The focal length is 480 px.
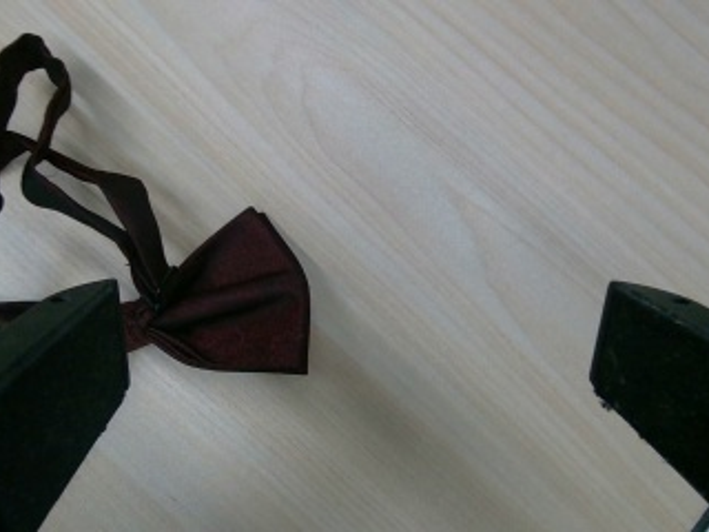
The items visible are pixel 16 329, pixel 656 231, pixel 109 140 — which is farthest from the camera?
pixel 656 231

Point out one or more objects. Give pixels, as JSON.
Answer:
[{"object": "bow tie", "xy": [227, 295]}]

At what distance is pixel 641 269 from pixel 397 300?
0.302 feet

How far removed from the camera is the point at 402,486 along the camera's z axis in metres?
0.17

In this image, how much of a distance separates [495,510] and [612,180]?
128 mm

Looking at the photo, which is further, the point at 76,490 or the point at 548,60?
the point at 548,60

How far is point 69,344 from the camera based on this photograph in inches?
2.70

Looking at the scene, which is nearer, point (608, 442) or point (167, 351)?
point (167, 351)

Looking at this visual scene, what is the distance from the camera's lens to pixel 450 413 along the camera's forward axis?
17.3cm

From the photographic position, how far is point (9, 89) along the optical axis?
145mm

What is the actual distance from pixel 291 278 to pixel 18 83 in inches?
4.43

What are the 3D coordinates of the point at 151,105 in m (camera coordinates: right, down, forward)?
(-0.074, -0.059, 0.169)

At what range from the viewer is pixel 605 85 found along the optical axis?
0.19 m

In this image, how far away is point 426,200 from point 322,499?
0.11 m

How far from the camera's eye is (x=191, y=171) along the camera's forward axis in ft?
0.56

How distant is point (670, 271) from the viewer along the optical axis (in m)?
0.19

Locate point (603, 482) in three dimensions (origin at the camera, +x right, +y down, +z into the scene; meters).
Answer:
(0.088, 0.077, 0.177)

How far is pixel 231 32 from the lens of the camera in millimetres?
175
